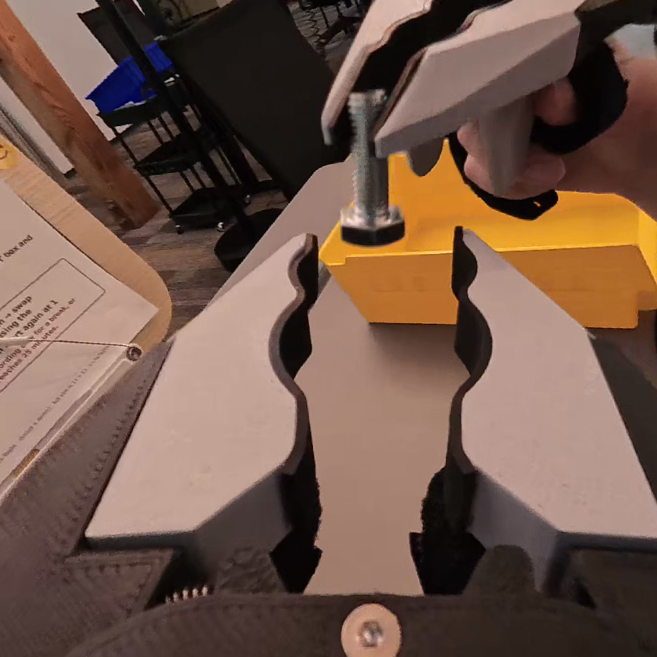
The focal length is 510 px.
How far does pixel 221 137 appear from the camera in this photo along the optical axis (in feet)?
8.509

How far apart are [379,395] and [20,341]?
279 mm

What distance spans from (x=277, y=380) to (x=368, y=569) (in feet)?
1.059

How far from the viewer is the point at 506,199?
21.9 centimetres

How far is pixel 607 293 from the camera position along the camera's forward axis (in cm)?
37.8

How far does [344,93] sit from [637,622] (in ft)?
0.374

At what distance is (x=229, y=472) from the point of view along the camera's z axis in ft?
0.246

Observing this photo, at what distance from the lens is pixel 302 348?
0.111 metres

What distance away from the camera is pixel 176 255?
2.675 metres

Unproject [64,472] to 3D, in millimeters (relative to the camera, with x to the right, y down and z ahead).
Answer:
(-35, 19, 78)

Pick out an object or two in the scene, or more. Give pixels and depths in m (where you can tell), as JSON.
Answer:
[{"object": "yellow plastic bin", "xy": [537, 272]}, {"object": "threaded silver steel bolt", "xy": [368, 174], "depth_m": 0.120}, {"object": "wooden board", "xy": [140, 290], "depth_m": 0.455}]

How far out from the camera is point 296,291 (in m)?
0.108

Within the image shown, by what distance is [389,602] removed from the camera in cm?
5.5

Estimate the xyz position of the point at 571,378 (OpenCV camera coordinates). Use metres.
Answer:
(0.041, 0.008, 0.082)
